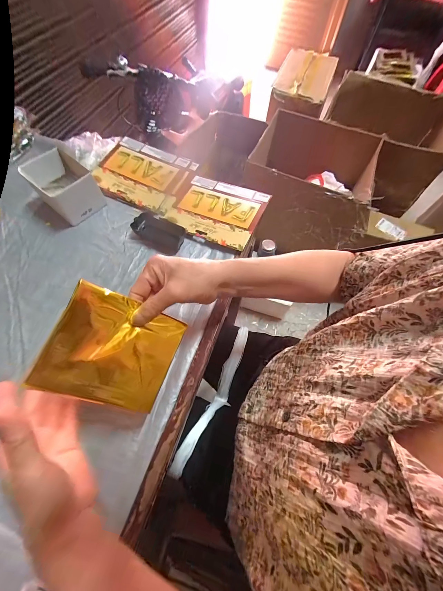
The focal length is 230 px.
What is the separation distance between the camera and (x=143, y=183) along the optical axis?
21.21 inches

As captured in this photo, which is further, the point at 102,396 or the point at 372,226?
the point at 372,226

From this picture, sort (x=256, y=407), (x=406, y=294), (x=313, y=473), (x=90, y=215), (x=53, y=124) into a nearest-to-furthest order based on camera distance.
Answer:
(x=313, y=473) < (x=406, y=294) < (x=256, y=407) < (x=90, y=215) < (x=53, y=124)

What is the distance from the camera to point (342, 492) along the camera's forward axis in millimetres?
169

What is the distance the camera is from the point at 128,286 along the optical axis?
17.82 inches

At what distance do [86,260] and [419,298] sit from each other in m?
0.520

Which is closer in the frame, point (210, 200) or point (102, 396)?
point (102, 396)

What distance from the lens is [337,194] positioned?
801mm

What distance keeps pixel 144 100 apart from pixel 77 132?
32.6 centimetres

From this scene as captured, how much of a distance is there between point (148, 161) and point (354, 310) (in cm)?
54.4

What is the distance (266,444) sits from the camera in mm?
273

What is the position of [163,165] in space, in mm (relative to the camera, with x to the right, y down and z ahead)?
(-136, -306, 552)

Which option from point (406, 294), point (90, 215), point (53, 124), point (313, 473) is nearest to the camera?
point (313, 473)

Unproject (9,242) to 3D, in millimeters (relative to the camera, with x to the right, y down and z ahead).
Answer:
(-429, -107, 475)

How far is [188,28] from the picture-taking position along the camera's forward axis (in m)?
1.538

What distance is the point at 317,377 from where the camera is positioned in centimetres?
25.8

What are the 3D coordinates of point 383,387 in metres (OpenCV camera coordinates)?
(0.136, 0.077, 0.197)

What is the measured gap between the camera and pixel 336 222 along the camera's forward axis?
88.8 centimetres

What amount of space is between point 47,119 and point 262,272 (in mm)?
1169

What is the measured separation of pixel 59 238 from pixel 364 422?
0.580m

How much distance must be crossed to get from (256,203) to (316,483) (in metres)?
0.469

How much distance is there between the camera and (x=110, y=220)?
0.511 m

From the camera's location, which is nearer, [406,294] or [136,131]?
[406,294]
